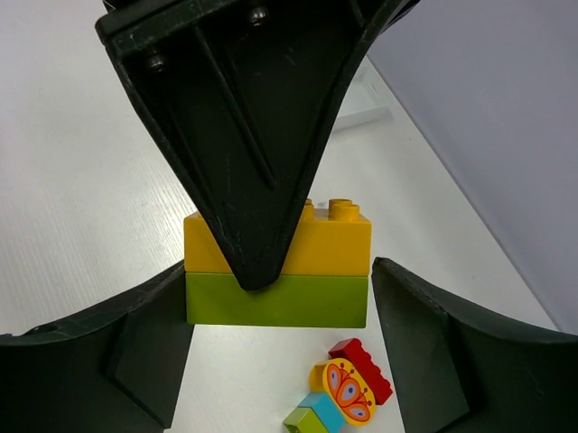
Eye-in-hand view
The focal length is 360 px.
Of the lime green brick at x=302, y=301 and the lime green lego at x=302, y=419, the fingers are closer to the lime green brick.
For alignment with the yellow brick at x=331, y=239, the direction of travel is right.
